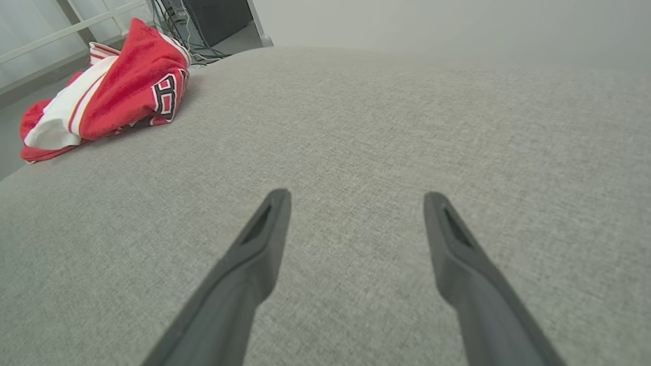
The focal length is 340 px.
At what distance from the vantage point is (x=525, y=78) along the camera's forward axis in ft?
0.849

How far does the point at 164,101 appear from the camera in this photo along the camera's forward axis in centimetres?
34.8

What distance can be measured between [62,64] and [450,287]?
2780 mm

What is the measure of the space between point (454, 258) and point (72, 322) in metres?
0.200

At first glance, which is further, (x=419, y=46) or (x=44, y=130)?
(x=419, y=46)

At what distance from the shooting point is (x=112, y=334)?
17.0cm

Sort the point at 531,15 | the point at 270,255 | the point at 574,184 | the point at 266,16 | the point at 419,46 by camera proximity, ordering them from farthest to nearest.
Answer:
the point at 266,16 > the point at 419,46 > the point at 531,15 > the point at 574,184 > the point at 270,255

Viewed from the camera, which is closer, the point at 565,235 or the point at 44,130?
the point at 565,235

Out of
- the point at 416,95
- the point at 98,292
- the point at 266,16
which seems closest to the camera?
the point at 98,292

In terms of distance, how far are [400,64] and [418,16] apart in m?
0.346

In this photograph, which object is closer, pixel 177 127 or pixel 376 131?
pixel 376 131

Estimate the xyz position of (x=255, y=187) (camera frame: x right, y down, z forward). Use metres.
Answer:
(-0.044, 0.002, 0.222)

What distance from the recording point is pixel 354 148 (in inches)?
8.96

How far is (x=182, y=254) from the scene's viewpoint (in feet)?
0.639

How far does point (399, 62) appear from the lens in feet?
1.163

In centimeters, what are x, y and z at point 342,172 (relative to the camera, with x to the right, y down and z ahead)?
(1.1, -0.7, 20.9)

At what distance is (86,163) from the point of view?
33.3cm

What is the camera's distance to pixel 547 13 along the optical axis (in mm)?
468

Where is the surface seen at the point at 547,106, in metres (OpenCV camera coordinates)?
(0.149, -0.052, 0.214)

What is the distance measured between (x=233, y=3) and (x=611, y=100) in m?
2.042

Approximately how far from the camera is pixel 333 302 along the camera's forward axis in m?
0.143

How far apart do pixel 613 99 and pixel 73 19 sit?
283.6 centimetres
